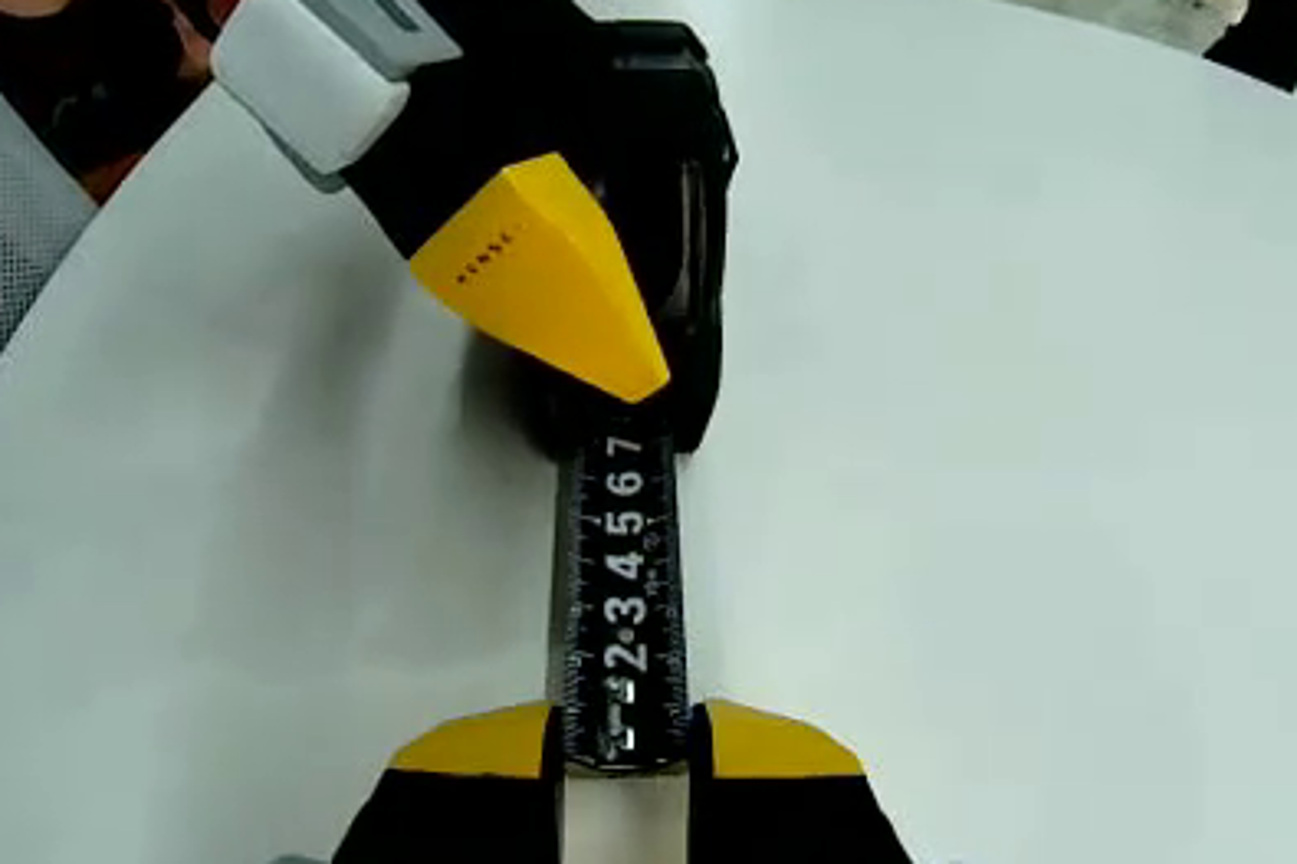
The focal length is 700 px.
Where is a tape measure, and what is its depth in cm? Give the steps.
Pixel: (625, 622)
Opposite edges: (563, 596), (681, 593)
Size in the image = sqrt((681 - 563)^2 + (596 - 593)^2) = 118 px
True size: about 2.2 cm
Distance from the camera = focal length * true size / size in the image = 700 * 2.2 / 118 = 13.1 cm
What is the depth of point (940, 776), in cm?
11.9
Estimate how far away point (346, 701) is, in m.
0.133
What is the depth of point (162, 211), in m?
0.267
